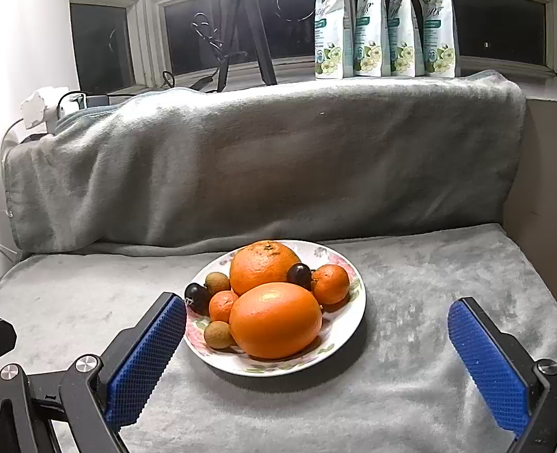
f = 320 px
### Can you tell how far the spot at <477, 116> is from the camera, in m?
0.305

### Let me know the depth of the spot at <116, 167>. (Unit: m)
0.379

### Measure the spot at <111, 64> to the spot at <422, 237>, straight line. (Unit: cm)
106.3

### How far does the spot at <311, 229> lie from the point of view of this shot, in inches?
16.2

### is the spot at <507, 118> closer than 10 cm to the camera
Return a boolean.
false

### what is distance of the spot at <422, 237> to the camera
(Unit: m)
0.377

